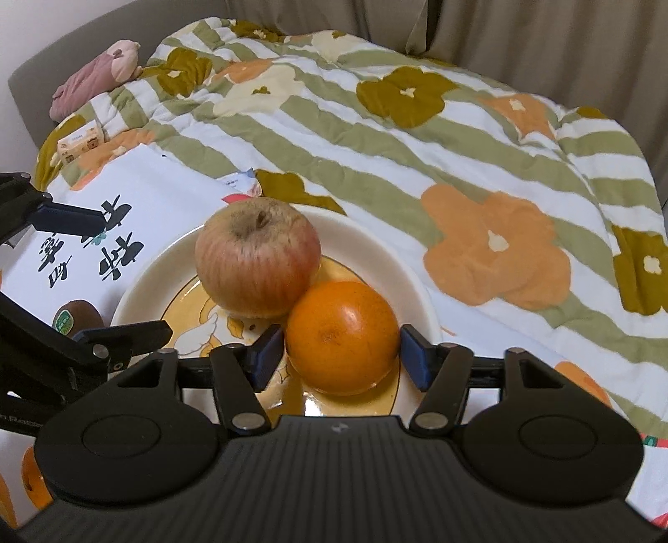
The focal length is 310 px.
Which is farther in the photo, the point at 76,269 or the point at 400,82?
the point at 400,82

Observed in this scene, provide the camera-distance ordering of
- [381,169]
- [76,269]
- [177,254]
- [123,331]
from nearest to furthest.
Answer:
[123,331], [177,254], [76,269], [381,169]

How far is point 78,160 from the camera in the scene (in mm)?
620

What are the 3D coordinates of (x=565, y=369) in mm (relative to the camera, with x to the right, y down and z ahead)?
(177, 87, 183)

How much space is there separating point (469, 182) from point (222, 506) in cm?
58.1

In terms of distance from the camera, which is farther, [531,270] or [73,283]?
[531,270]

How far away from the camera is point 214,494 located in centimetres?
3.5

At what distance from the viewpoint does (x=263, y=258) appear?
0.149 meters

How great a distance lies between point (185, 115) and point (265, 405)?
0.869m

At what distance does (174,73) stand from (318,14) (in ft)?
2.118

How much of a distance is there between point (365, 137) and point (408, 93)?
0.683 feet

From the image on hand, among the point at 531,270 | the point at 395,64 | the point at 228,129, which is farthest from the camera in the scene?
the point at 395,64

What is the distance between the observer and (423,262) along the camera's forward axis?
0.430 meters

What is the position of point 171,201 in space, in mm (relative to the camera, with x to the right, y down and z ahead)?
(-165, -55, 274)

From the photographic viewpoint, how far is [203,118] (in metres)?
0.740

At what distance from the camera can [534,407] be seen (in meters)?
0.054

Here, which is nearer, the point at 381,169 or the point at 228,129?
the point at 381,169

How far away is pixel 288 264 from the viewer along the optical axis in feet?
0.502

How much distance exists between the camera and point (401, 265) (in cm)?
18.0

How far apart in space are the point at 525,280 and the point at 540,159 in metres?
0.278

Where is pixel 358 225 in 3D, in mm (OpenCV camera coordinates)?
(13, -20, 197)

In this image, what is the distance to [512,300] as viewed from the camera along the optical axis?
39.3 centimetres

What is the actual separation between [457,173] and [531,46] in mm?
689
